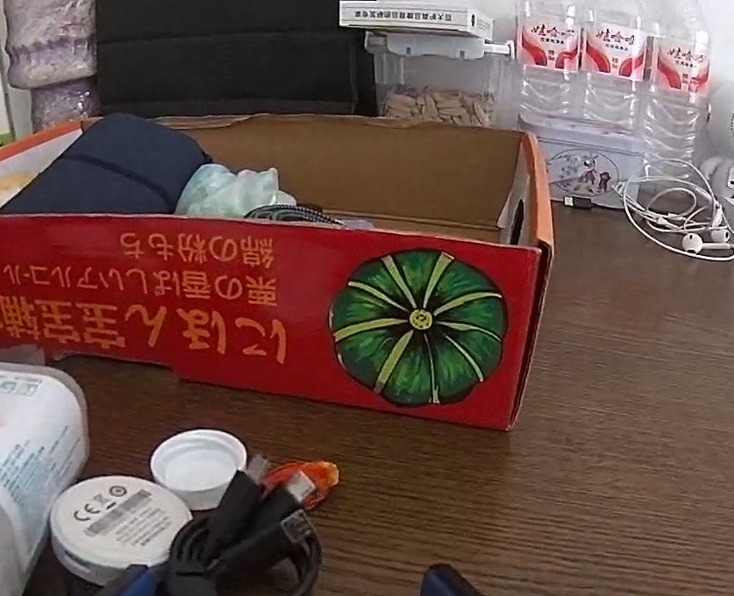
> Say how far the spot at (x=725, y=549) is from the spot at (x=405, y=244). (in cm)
Approximately 14.5 centimetres
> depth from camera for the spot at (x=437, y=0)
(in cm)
Approximately 60.5 centimetres
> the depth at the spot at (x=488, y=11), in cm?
Approximately 60.0 centimetres
